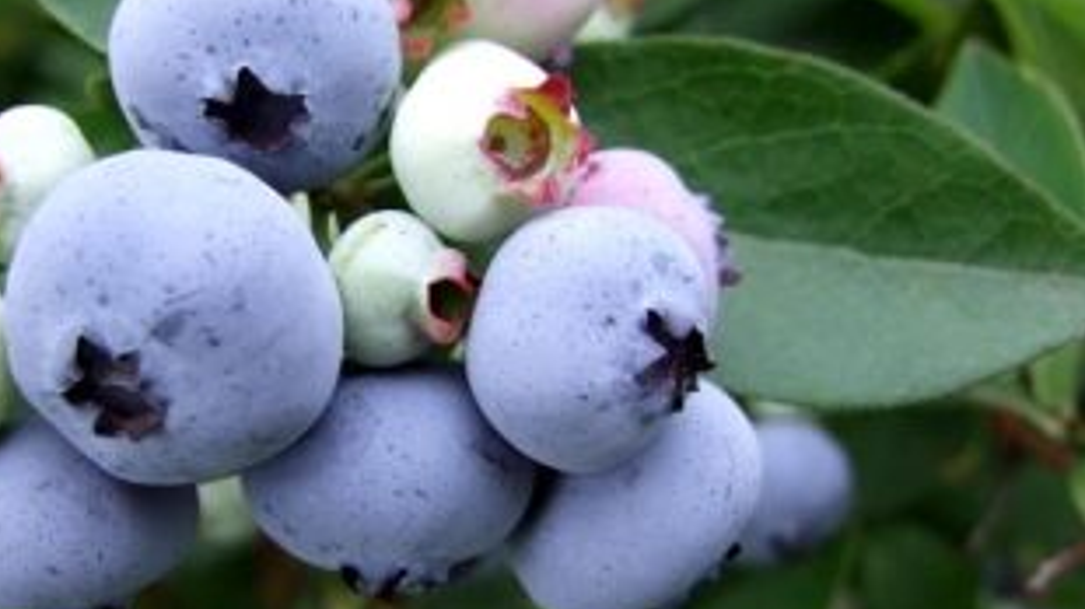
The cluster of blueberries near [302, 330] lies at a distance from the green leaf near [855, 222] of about 3.9cm.
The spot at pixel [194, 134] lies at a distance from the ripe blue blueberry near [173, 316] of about 1.3cm.
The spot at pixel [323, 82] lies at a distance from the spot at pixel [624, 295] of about 1.8cm.
